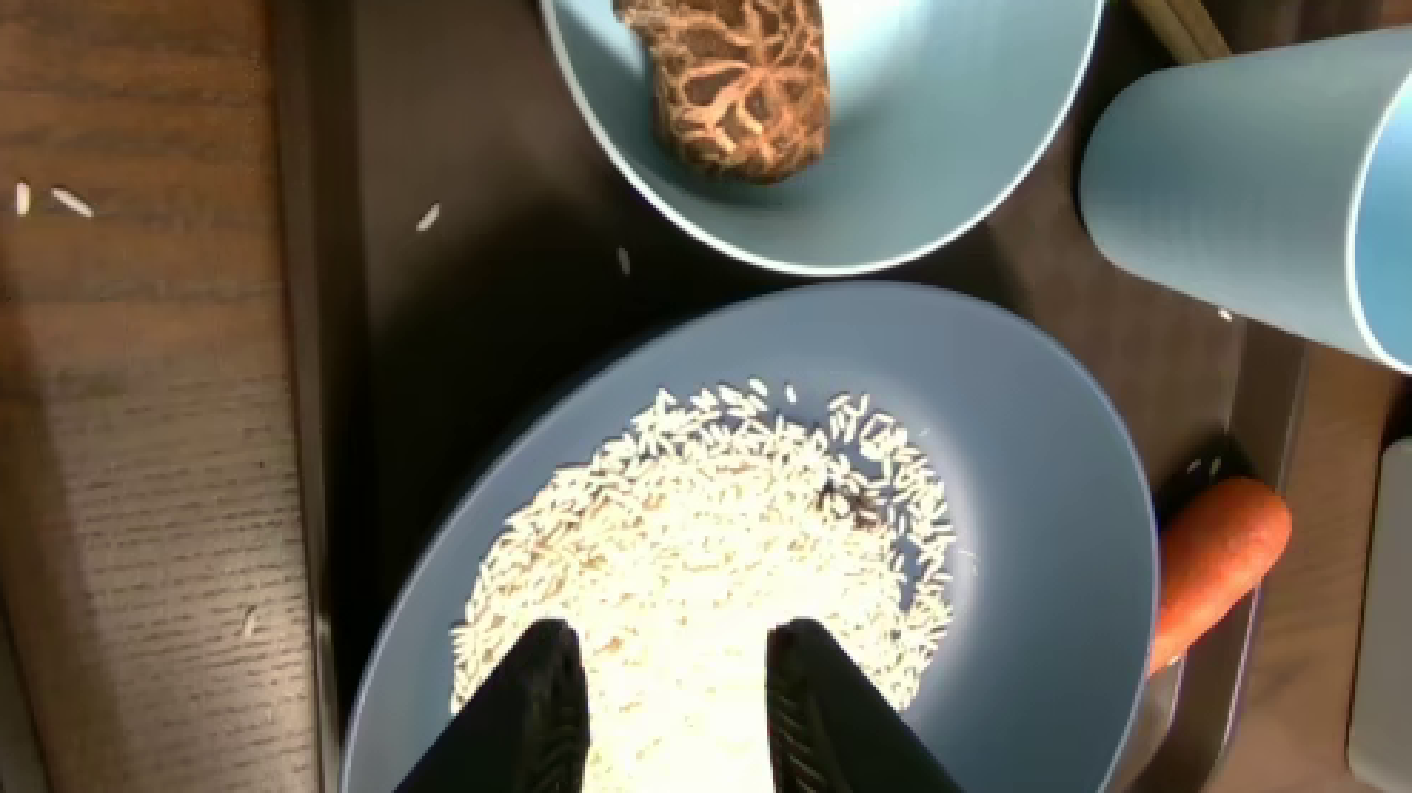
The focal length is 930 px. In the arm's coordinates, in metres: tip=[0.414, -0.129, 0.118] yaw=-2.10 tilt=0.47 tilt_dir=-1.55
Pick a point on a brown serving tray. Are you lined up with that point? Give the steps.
Brown serving tray: at (457, 318)
Spot straight below the gripper: (500, 442)
Error right in the image ≈ 0.001 m
Error up in the image ≈ 0.014 m
Image right, in the arm's axes = (cos(yaw), sin(yaw)) = (cos(-2.10), sin(-2.10)) = (-0.505, -0.863)
Image up, in the arm's axes = (-sin(yaw), cos(yaw)) = (0.863, -0.505)
Move = error right * image right + error up * image up = 0.001 * (-0.505, -0.863) + 0.014 * (0.863, -0.505) = (0.012, -0.008) m
Goal = tip + move = (0.414, -0.129) + (0.012, -0.008) = (0.426, -0.137) m
Length of the move = sqrt(0.012^2 + (-0.008)^2) = 0.014 m
Lined up (within 0.02 m)? 0.014 < 0.02, so yes
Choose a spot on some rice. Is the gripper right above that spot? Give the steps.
Rice: at (723, 531)
Spot straight below the gripper: (500, 442)
Error right in the image ≈ 0.066 m
Error up in the image ≈ -0.046 m
Image right, in the arm's axes = (cos(yaw), sin(yaw)) = (cos(-2.10), sin(-2.10)) = (-0.505, -0.863)
Image up, in the arm's axes = (-sin(yaw), cos(yaw)) = (0.863, -0.505)
Move = error right * image right + error up * image up = 0.066 * (-0.505, -0.863) + (-0.046) * (0.863, -0.505) = (-0.073, -0.034) m
Goal = tip + move = (0.414, -0.129) + (-0.073, -0.034) = (0.341, -0.163) m
Length of the move = sqrt((-0.073)^2 + (-0.034)^2) = 0.081 m
Lined up (within 0.02 m)? 0.081 >= 0.02, so no
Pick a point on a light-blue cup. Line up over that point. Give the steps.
Light-blue cup: at (1333, 178)
Spot straight below the gripper: (500, 442)
Error right in the image ≈ 0.159 m
Error up in the image ≈ 0.047 m
Image right, in the arm's axes = (cos(yaw), sin(yaw)) = (cos(-2.10), sin(-2.10)) = (-0.505, -0.863)
Image up, in the arm's axes = (-sin(yaw), cos(yaw)) = (0.863, -0.505)
Move = error right * image right + error up * image up = 0.159 * (-0.505, -0.863) + 0.047 * (0.863, -0.505) = (-0.040, -0.161) m
Goal = tip + move = (0.414, -0.129) + (-0.040, -0.161) = (0.374, -0.290) m
Length of the move = sqrt((-0.040)^2 + (-0.161)^2) = 0.166 m
Already lined up (within 0.02 m)? 0.166 >= 0.02, so no
